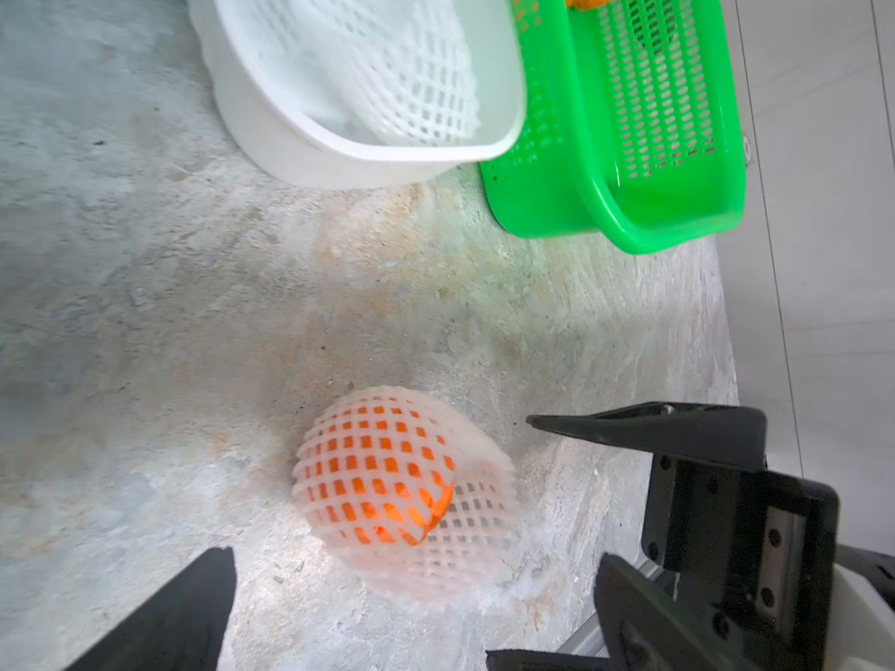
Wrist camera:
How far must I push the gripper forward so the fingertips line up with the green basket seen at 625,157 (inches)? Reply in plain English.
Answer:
The along-axis distance from the fingertips to the green basket seen at 625,157 works out to 14.4 in.
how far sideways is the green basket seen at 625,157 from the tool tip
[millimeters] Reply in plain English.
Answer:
The horizontal offset in the image from the tool tip to the green basket seen at 625,157 is 206 mm to the right.
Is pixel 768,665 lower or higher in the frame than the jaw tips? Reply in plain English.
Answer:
In the frame, pixel 768,665 appears lower than the jaw tips.
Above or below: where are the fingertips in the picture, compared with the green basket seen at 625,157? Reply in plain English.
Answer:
In the picture, the fingertips are below the green basket seen at 625,157.
